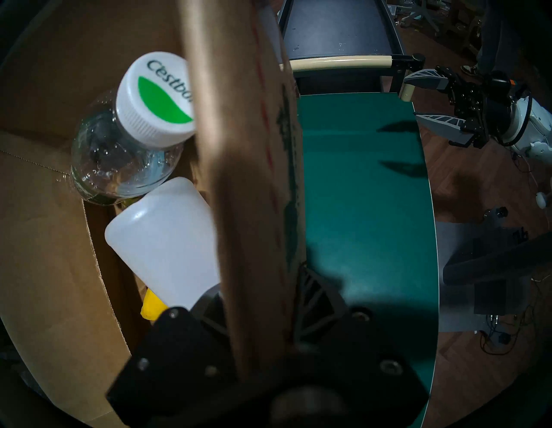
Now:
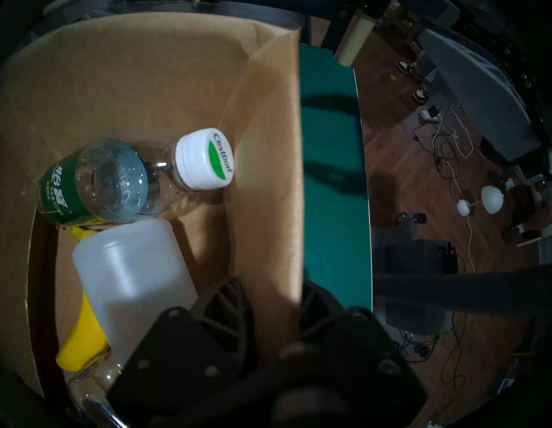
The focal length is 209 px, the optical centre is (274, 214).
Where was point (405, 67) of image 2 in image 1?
[470, 70]
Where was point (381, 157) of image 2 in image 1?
[463, 158]
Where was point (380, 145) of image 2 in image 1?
[460, 147]
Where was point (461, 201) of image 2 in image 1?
[538, 194]
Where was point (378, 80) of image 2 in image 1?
hidden
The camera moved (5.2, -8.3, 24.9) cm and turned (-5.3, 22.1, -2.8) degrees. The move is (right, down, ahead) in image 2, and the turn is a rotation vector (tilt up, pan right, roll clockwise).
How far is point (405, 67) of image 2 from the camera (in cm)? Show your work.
Match in image 1: (470, 70)
Lens distortion: too large to triangulate
Depth by eye ≈ 160.1 cm
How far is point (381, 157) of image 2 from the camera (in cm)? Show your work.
Match in image 1: (463, 158)
Lens distortion: too large to triangulate
Depth by eye ≈ 122.6 cm
